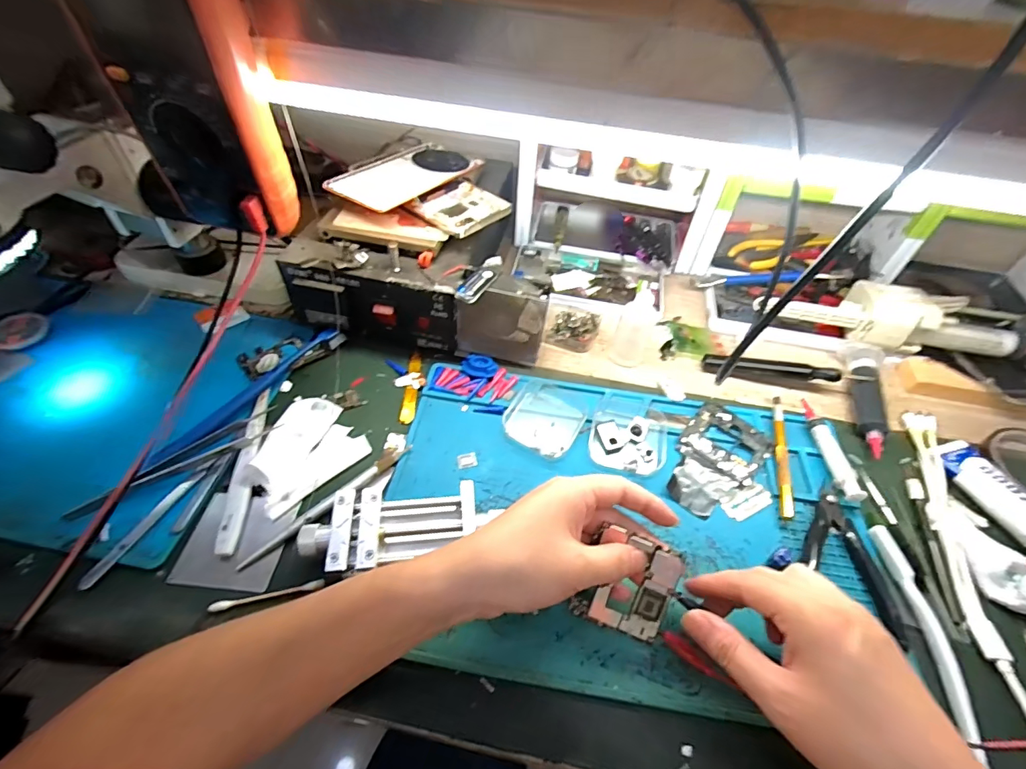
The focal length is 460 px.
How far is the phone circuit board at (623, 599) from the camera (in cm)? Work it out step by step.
Edge pixels: (647, 535), (612, 629)
True size across the line of sight ≈ 6.5 cm
Size in pixels = sqrt((647 - 612)^2 + (629 - 535)^2) = 100 px
Distance = focal length * true size / size in pixels = 460 * 6.5 / 100 = 29.9 cm
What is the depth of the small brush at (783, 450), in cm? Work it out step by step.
Edge pixels: (776, 397), (787, 520)
True size across the line of sight ≈ 10.7 cm
Size in pixels = sqrt((787 - 776)^2 + (520 - 397)^2) = 123 px
Distance = focal length * true size / size in pixels = 460 * 10.7 / 123 = 40.0 cm
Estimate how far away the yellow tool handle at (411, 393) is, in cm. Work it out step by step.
Edge pixels: (418, 353), (405, 425)
True size across the line of sight ≈ 6.9 cm
Size in pixels = sqrt((418 - 405)^2 + (425 - 353)^2) = 73 px
Distance = focal length * true size / size in pixels = 460 * 6.9 / 73 = 43.5 cm
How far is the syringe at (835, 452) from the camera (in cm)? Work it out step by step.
Edge pixels: (803, 398), (855, 502)
True size across the line of sight ≈ 10.1 cm
Size in pixels = sqrt((855 - 803)^2 + (502 - 398)^2) = 116 px
Distance = focal length * true size / size in pixels = 460 * 10.1 / 116 = 40.1 cm
